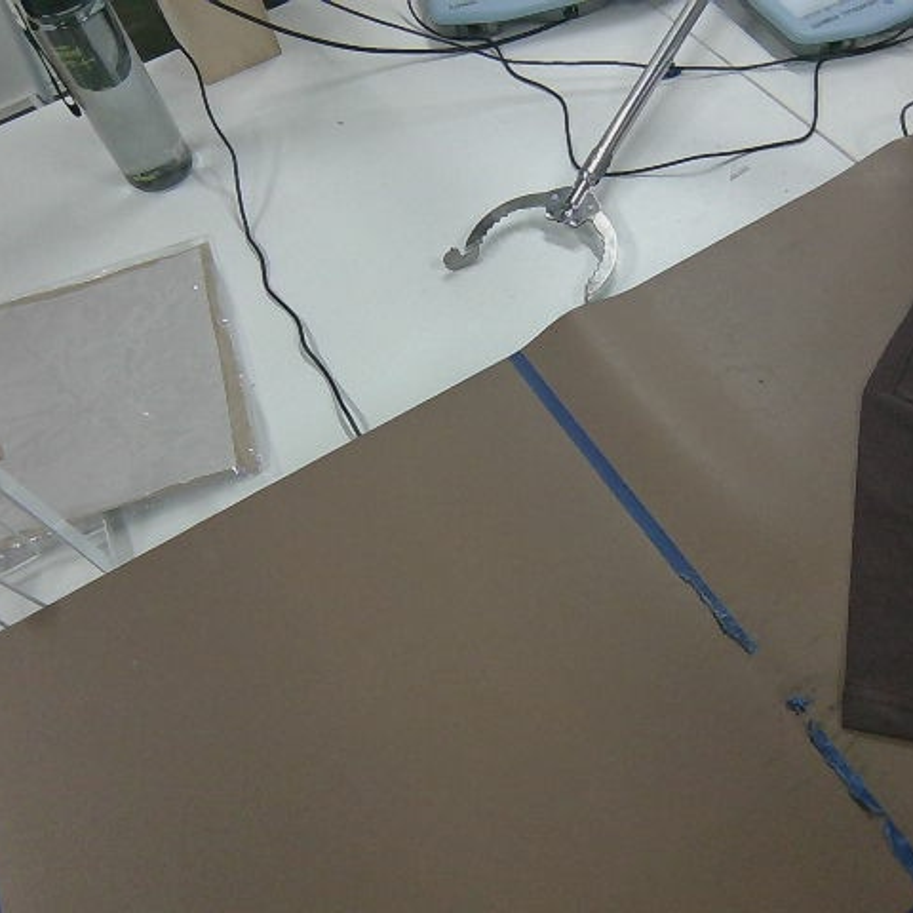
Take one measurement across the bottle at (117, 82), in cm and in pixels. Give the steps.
True size ~ 6.8 cm
Endpoints: (77, 104), (144, 68)
Size in pixels = sqrt((144 - 77)**2 + (104 - 68)**2) = 76 px
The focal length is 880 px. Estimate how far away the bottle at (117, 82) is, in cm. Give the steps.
Depth = focal length * true size / size in pixels = 880 * 6.8 / 76 = 78.7 cm
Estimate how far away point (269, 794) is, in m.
0.469
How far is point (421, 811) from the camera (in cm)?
45.7
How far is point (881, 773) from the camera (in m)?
0.447
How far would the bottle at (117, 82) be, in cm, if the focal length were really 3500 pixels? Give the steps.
Depth = focal length * true size / size in pixels = 3500 * 6.8 / 76 = 313.2 cm
